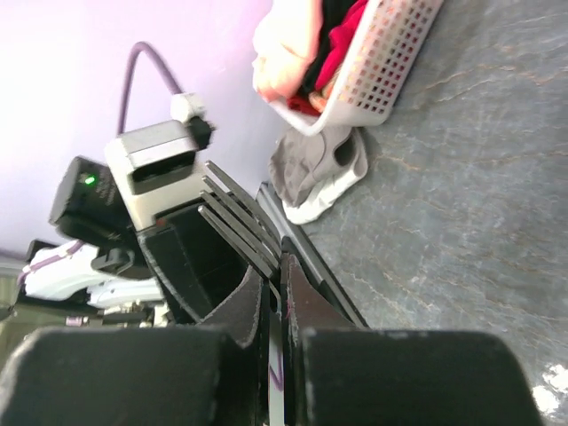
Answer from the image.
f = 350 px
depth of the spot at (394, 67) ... 39.2 cm
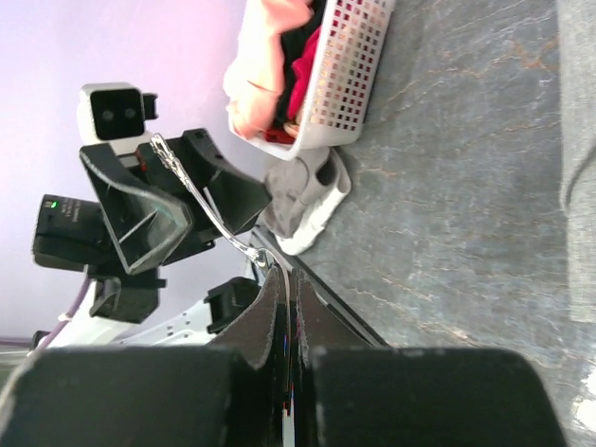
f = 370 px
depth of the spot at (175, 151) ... 30.9 cm
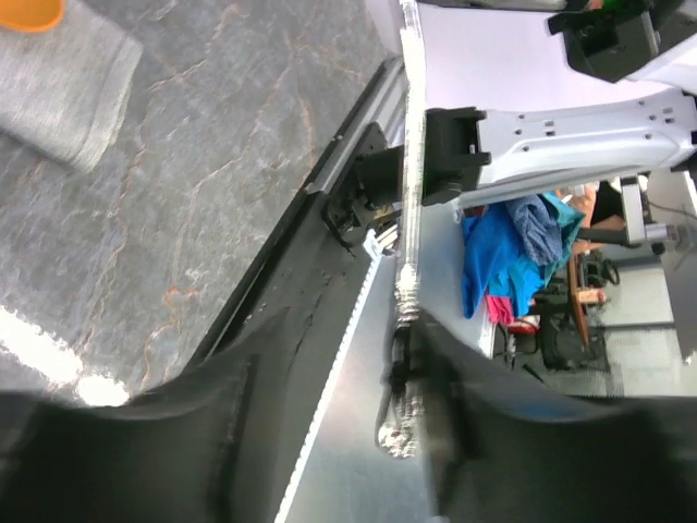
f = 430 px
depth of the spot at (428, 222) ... 69.3 cm
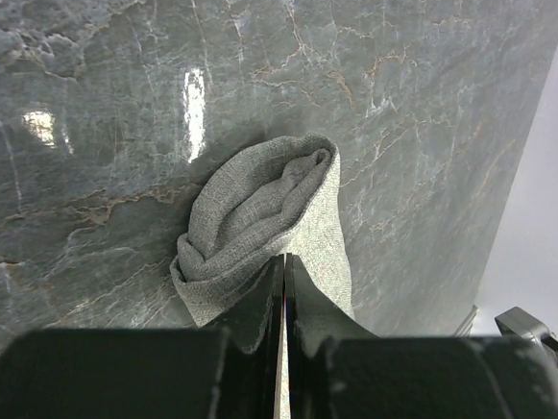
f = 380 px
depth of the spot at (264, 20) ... 13.8 cm
